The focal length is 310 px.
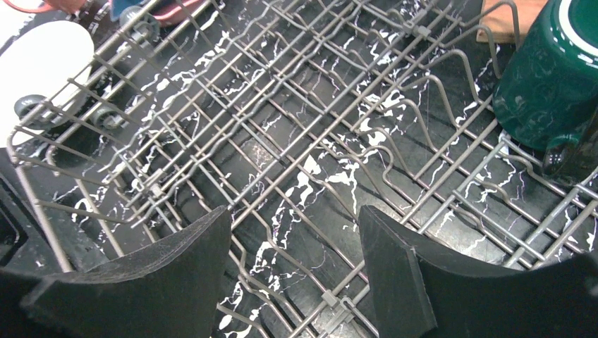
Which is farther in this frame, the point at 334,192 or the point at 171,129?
the point at 171,129

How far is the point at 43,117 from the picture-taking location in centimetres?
26.4

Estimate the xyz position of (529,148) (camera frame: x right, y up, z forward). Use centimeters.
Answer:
(17.8, 1.8, 23.5)

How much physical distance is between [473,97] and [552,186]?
9.1 cm

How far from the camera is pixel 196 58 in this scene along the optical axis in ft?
1.207

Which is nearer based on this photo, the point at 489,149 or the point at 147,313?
the point at 147,313

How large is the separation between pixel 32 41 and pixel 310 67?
391 millimetres

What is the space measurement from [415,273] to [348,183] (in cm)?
18.9

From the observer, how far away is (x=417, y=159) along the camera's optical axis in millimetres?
256

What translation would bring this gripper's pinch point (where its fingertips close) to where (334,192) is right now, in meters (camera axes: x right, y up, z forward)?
(0.028, 0.004, 0.077)

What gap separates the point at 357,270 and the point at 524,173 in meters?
0.148

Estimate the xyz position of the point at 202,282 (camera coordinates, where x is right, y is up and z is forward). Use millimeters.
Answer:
(-34, -38, 105)

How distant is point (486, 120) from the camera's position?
252 mm

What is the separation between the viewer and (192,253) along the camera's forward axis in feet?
0.313

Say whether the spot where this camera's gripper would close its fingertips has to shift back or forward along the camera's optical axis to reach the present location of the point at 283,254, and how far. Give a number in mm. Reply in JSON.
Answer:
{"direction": "forward", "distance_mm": 76}

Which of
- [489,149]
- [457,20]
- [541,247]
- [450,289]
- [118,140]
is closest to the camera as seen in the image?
[450,289]

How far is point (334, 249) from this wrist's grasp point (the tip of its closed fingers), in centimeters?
11.0

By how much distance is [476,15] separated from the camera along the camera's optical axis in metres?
0.286

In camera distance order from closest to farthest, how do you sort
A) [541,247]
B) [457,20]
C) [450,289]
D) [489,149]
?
[450,289]
[541,247]
[489,149]
[457,20]

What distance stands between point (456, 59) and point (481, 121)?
0.066 metres

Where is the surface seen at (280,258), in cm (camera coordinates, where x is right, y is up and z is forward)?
(-1.6, -7.3, 25.9)

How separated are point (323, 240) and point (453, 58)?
20.4cm

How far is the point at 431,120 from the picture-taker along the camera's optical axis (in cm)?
26.4

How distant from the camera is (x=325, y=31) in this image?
0.323 meters

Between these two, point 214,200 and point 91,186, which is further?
point 91,186

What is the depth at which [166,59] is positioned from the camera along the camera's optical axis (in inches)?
14.98

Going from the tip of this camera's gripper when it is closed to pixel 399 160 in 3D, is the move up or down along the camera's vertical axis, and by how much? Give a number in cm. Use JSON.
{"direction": "up", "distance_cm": 2.9}
